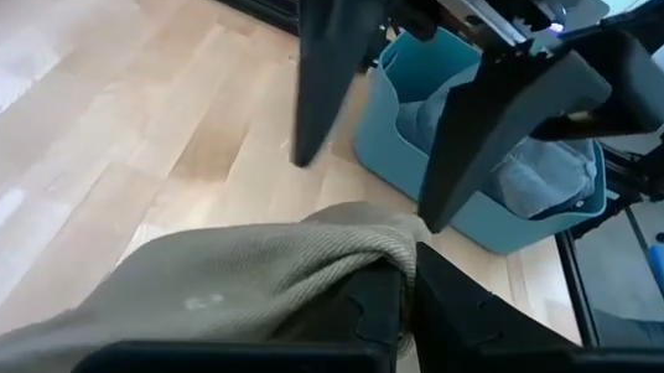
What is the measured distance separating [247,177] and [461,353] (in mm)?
360

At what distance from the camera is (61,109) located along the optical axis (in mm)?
368

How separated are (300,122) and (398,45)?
360mm

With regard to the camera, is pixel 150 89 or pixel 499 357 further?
pixel 150 89

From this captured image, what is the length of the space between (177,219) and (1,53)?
228mm

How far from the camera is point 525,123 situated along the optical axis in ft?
0.494

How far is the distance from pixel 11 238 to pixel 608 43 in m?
0.376

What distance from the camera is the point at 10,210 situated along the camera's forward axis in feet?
0.989

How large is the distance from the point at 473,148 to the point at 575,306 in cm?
43.3

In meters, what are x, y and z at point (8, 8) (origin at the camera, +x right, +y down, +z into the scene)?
(-0.320, -0.177, 0.412)

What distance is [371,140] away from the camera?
0.440 metres

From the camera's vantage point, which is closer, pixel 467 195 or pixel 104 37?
pixel 467 195

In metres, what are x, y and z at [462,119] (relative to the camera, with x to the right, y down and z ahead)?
(0.056, -0.028, 0.168)

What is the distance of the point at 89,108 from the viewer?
1.246 feet

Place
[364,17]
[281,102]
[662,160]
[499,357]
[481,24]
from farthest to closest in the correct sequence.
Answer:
[662,160]
[281,102]
[481,24]
[364,17]
[499,357]

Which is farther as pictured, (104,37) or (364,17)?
(104,37)

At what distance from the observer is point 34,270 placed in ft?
0.930

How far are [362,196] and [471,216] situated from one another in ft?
0.398

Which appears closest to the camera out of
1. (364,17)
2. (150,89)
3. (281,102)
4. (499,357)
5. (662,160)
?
(499,357)

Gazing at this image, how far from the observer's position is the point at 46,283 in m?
0.282

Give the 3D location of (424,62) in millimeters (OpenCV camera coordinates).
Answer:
(119, -159, 512)

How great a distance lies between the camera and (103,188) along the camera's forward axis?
0.338 m

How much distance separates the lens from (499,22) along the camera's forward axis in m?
0.156
